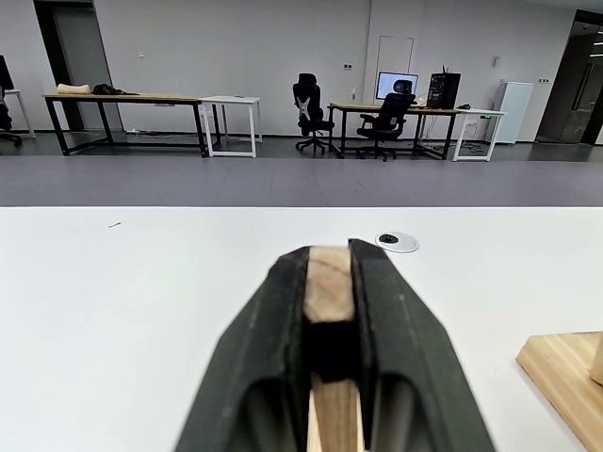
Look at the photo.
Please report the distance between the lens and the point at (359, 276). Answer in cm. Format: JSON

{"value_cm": 7.0}

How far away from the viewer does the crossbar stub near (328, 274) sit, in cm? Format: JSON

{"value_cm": 7.6}

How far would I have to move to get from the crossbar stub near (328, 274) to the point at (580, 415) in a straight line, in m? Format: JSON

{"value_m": 0.219}

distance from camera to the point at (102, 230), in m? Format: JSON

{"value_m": 0.379}

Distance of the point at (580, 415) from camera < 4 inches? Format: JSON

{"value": false}

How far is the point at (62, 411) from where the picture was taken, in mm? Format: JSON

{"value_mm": 181}

